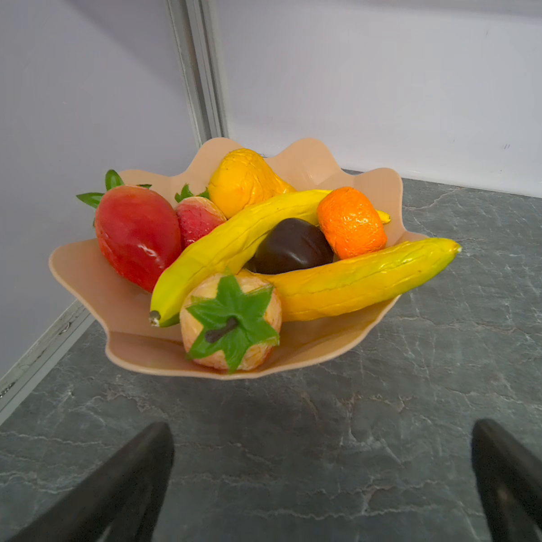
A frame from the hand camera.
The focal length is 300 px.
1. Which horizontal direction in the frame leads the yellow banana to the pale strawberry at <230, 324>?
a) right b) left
b
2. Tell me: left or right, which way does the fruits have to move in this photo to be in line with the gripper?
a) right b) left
a
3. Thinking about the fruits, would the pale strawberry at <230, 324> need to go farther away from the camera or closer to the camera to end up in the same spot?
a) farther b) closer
a
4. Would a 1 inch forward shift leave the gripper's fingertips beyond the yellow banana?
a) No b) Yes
a
